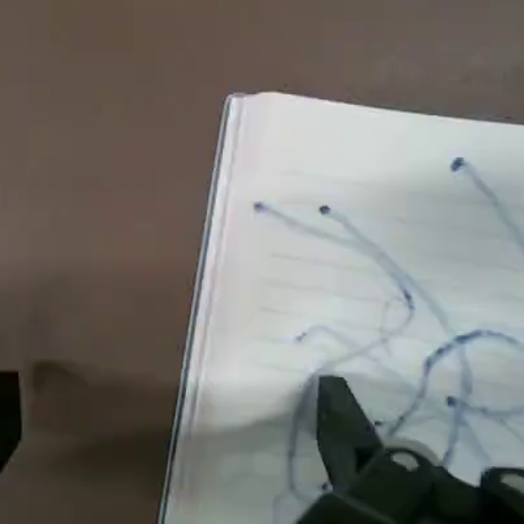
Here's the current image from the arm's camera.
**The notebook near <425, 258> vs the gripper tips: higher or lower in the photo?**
Higher

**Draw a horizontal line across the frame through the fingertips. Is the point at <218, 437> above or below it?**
Below

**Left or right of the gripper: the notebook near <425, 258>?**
Right!

